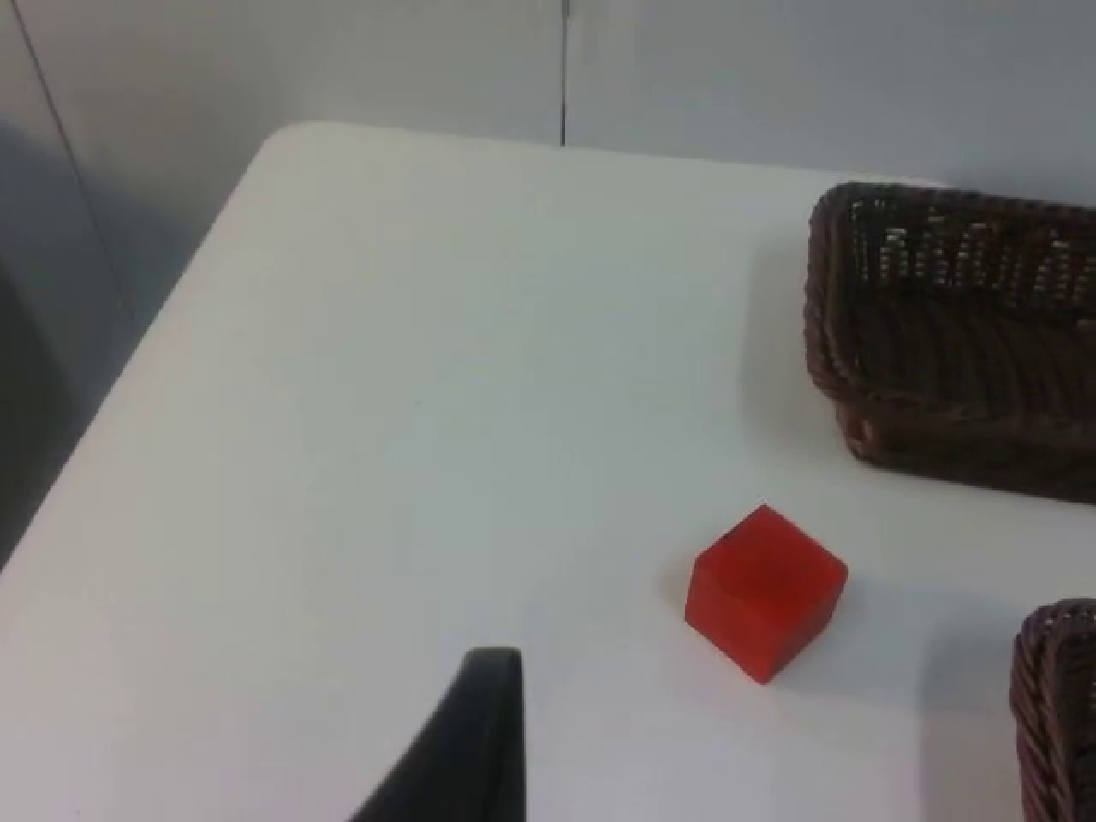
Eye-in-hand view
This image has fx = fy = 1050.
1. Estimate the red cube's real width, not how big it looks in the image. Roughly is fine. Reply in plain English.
I'd put it at 0.06 m.
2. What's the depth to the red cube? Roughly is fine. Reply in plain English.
Its depth is about 0.45 m.
